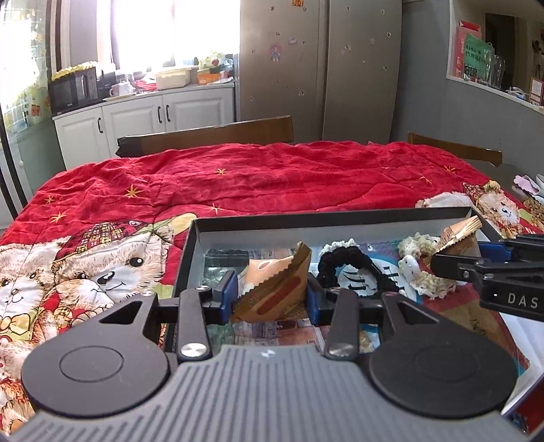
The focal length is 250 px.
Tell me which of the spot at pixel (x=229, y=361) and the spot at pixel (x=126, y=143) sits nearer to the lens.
the spot at pixel (x=229, y=361)
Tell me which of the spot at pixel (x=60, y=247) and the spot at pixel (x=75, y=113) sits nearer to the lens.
the spot at pixel (x=60, y=247)
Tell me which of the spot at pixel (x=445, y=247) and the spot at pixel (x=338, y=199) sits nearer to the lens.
the spot at pixel (x=445, y=247)
